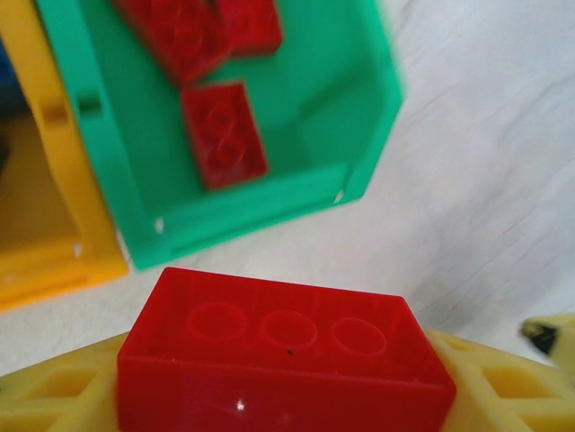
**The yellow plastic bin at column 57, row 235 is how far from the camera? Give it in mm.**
Approximately 132 millimeters

